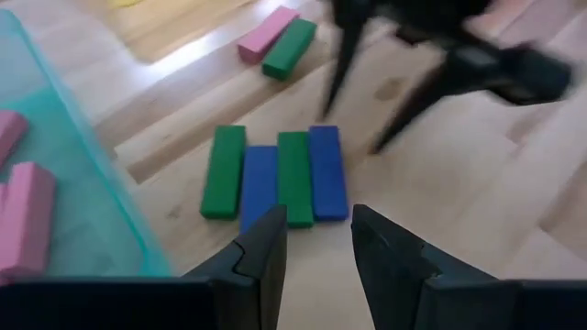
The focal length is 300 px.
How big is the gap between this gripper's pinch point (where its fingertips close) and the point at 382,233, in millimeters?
32

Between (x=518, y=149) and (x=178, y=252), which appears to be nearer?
(x=178, y=252)

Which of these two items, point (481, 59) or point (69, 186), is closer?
point (481, 59)

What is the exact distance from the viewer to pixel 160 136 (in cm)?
25.4

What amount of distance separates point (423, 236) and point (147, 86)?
27.5 cm

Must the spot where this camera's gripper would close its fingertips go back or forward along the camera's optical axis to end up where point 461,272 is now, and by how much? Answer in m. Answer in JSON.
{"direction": "back", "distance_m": 0.049}

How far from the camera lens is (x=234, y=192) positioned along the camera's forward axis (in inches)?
8.46

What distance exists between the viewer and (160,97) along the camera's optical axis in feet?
0.90

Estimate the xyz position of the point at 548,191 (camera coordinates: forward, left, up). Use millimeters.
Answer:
(235, -202, -19)

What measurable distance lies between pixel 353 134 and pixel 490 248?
5.28 inches

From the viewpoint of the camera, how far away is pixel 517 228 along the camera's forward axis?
220mm

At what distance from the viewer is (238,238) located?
0.08 meters

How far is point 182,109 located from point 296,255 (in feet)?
0.54

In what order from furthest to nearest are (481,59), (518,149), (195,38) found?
(195,38), (518,149), (481,59)

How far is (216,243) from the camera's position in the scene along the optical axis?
21.2 cm

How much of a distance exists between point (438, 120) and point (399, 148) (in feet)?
0.17

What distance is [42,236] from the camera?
199 mm

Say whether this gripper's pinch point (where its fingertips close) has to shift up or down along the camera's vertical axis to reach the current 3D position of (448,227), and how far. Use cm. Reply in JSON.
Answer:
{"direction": "down", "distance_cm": 2.6}

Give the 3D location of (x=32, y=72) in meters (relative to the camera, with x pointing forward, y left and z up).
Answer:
(0.286, 0.256, 0.092)

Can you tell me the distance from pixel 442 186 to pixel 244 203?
15.6cm

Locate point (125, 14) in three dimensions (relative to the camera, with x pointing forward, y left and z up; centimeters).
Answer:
(33.2, 19.2, 17.3)

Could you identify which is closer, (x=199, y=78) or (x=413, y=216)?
(x=413, y=216)

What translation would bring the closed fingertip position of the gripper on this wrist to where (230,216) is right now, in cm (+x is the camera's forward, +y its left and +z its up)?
(10.3, 5.7, -1.6)

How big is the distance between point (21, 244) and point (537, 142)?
1.295 feet

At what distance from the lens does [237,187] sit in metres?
0.22

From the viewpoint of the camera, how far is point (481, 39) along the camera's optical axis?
0.18m

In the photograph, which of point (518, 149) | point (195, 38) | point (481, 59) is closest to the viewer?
point (481, 59)
